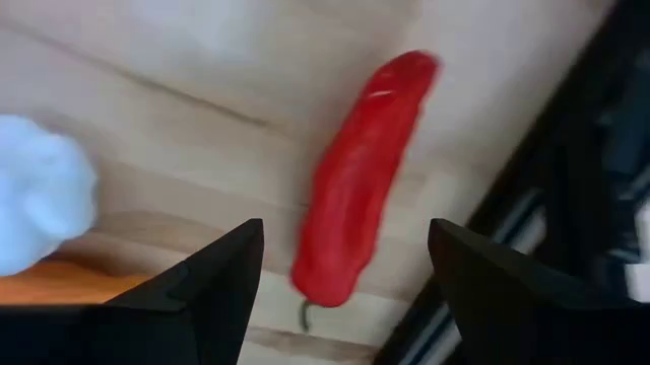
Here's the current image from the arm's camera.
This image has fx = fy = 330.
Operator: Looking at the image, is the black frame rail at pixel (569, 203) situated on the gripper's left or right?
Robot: Right for the black frame rail at pixel (569, 203).
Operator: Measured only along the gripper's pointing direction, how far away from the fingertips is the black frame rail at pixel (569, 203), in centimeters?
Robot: 3.5 cm ahead.
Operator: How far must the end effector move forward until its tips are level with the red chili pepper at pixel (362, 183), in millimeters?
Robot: Still 35 mm.
